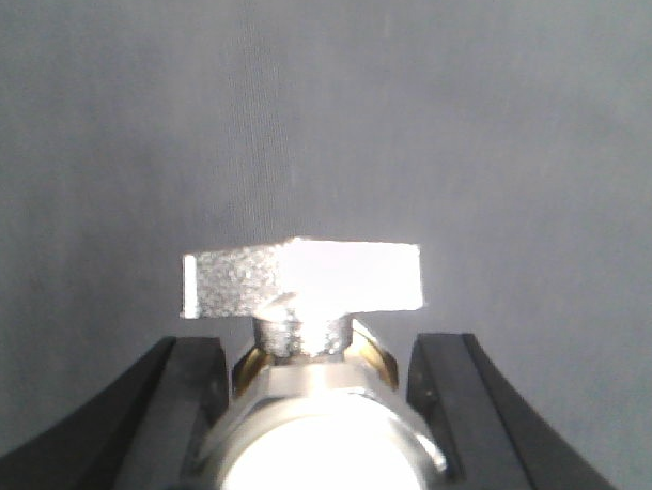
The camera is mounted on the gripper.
**Question:** How far apart are the point at (286, 364) and the point at (238, 400) in real space, point to point?
**Answer:** 1.0 centimeters.

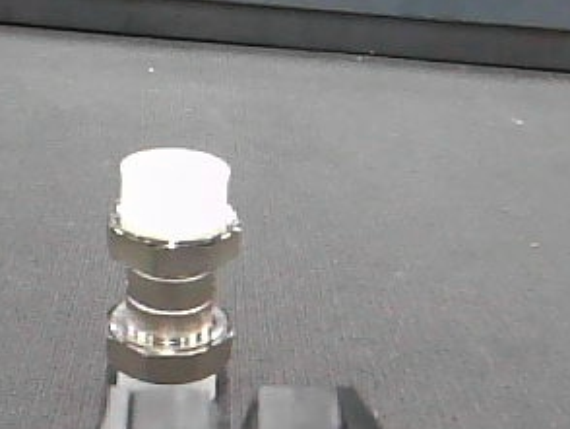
**Question:** How far apart are the point at (146, 395) and the point at (318, 410) in real space, point to point?
**Answer:** 1.9 centimeters.

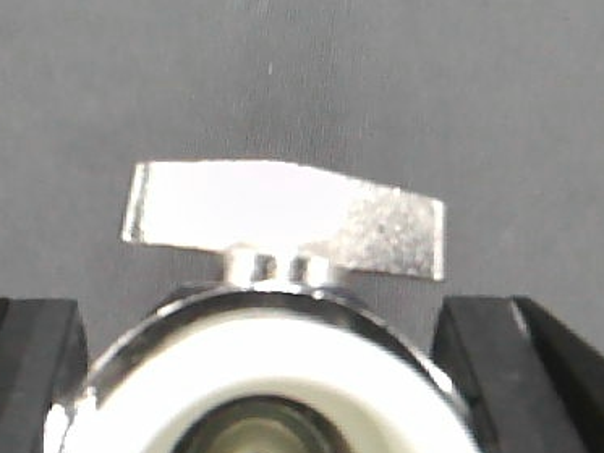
**Question:** How far apart are the point at (352, 133) and the point at (332, 392) in real space, point to point?
[A] 38.3 centimeters
[B] 60.3 centimeters
**Answer:** A

